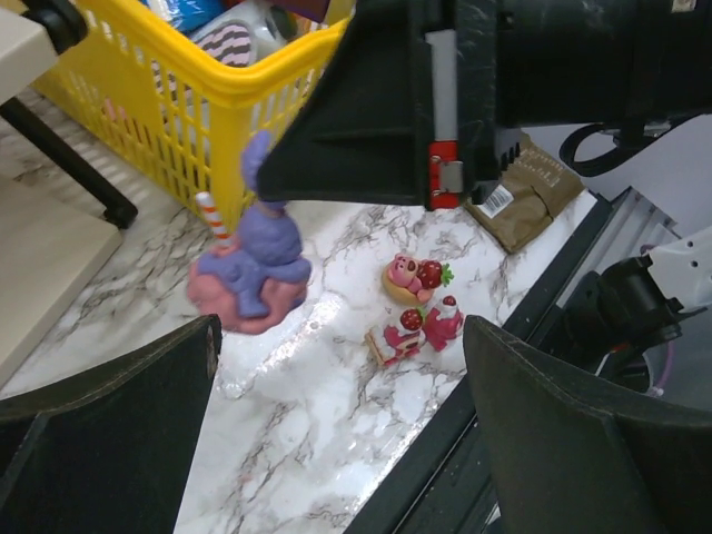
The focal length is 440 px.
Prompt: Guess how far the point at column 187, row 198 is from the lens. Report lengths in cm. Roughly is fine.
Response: 45 cm

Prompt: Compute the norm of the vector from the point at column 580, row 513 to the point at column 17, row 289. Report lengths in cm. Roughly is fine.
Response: 44 cm

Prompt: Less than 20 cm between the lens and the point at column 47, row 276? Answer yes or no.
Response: No

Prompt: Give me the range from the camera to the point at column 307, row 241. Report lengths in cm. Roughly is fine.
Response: 50 cm

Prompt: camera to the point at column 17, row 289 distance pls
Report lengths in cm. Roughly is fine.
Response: 37 cm

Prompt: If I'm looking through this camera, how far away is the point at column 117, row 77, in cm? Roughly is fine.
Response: 34 cm

